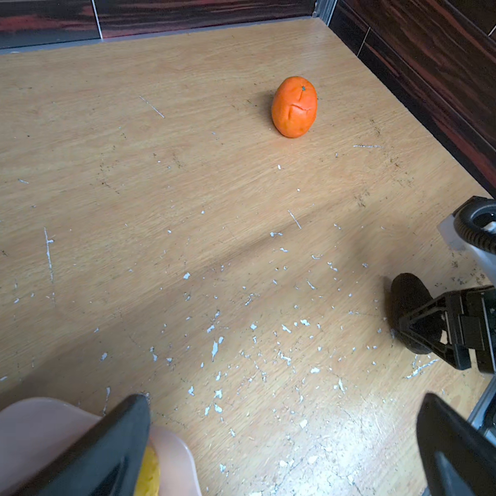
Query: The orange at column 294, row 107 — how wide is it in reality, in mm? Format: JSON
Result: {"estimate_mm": 68}
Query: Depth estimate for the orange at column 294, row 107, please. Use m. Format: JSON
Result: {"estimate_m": 0.401}
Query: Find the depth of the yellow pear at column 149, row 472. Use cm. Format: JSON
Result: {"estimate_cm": 17.0}
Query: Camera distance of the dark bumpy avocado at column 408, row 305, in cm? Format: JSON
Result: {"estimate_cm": 33.2}
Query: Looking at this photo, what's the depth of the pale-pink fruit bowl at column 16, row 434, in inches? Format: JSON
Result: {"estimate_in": 7.0}
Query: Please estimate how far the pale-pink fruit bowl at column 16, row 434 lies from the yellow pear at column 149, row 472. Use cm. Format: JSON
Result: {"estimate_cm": 9.0}
